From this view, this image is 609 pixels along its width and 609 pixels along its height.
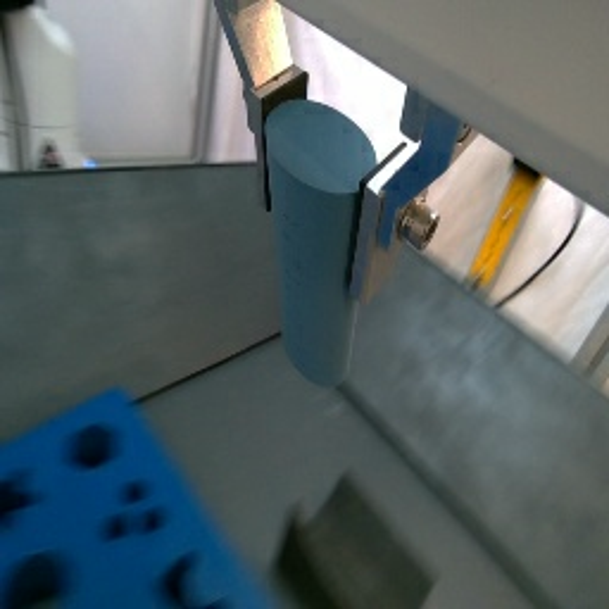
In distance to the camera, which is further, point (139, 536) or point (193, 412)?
point (193, 412)

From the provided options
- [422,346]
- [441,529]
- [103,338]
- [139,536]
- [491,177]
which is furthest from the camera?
[491,177]

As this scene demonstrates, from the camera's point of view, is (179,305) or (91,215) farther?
(179,305)

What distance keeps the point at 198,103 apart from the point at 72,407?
30.45 inches

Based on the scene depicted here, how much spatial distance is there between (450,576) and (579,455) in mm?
197

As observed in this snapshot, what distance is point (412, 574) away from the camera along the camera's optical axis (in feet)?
1.21

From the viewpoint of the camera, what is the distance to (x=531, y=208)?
0.56 m

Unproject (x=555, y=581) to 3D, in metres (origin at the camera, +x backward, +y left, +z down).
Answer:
(-0.417, -0.292, 0.233)

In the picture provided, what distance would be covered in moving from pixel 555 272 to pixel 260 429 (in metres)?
0.47

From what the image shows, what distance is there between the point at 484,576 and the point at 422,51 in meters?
0.48

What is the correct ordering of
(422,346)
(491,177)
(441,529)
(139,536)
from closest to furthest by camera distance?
(139,536) < (441,529) < (422,346) < (491,177)

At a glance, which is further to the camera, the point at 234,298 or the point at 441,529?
the point at 234,298

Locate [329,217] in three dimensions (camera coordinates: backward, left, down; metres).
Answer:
(-0.120, -0.010, -0.022)

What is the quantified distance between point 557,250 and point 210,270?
499mm

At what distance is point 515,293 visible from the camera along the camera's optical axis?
1.962ft

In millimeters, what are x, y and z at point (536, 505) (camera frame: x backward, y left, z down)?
(-443, -287, 179)

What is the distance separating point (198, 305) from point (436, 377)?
0.34 m

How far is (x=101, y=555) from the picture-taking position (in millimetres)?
280

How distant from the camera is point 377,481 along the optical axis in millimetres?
468

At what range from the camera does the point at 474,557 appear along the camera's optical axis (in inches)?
17.10

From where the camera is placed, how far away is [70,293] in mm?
398

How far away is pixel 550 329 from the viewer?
1.861 feet

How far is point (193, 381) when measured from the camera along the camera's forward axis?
490 millimetres
